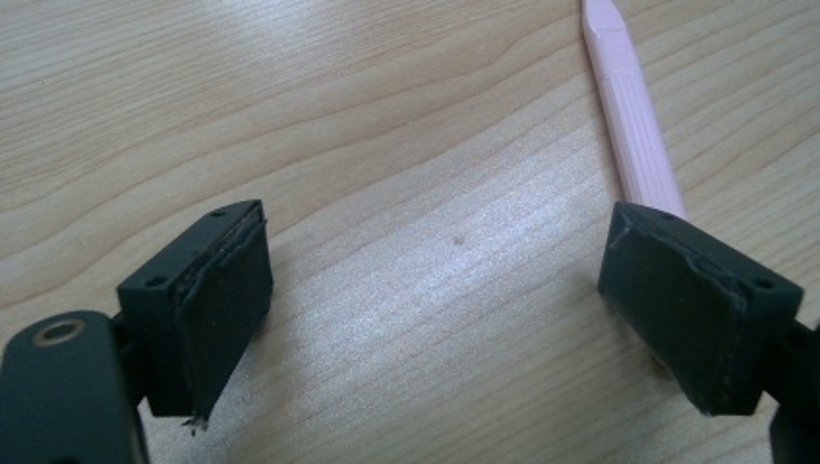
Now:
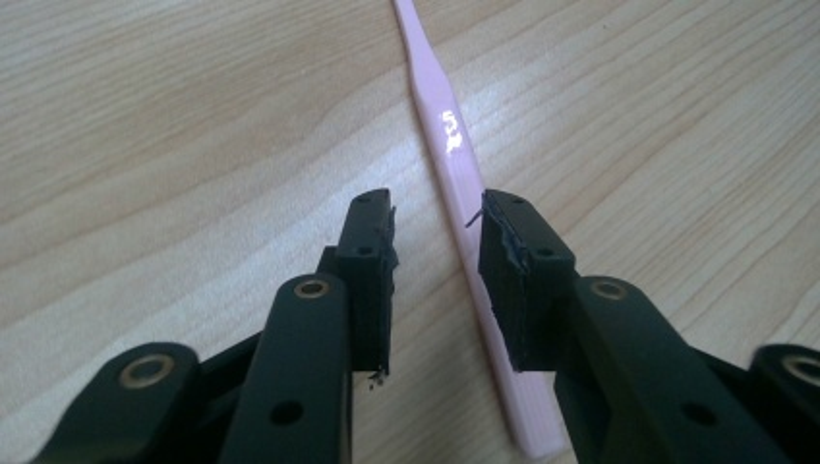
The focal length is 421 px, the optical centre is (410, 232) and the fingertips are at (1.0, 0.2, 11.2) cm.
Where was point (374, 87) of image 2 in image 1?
[554, 28]
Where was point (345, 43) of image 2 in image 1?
out of view
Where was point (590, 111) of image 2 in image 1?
[785, 54]
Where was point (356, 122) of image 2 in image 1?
[539, 54]
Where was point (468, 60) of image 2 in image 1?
[645, 9]
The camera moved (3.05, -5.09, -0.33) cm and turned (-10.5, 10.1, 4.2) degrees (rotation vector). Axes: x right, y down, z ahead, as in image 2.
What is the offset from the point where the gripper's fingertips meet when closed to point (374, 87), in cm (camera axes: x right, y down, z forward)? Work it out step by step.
Match in image 1: (554, 28)
Lens distortion: small
Without the rotation = (554, 28) rotated by (10.5, -10.1, -4.2) degrees = (468, -74)
Disparity in y = -74 - 87 = -161 px
Pixels from centre = -74 - 232 = -306 px
Depth = (focal length · move down - pixels from centre · move ahead) / disparity = (421 · (-5.09) - (-306) · (-0.33)) / (-161) = (-2142.89 - 100.98) / (-161) = -2243.87 / (-161) = 13.9 cm
Right of the camera = (x - centre x) · depth / focal length = (374 - 410) · 13.9 / 421 = -1.2 cm
Down from the camera = (y - centre y) · depth / focal length = (87 - 232) · 13.9 / 421 = -4.8 cm
Offset = (right, down, depth) - fingertips = (-1.2, -4.8, 13.9) - (1.0, 0.2, 11.2) = (-2.2, -5.0, 2.7) cm
Between the fingers? no
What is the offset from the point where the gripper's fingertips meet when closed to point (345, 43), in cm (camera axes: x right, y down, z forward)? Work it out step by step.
Match in image 1: out of view, so can't triangulate
Depth ≈ 13.9 cm
Right of the camera = (x - centre x) · depth / focal length = (345 - 410) · 13.9 / 421 = -2.1 cm
Down from the camera = (y - centre y) · depth / focal length = (43 - 232) · 13.9 / 421 = -6.2 cm
Offset = (right, down, depth) - fingertips = (-2.1, -6.2, 13.9) - (1.0, 0.2, 11.2) = (-3.1, -6.4, 2.7) cm
Between the fingers? no
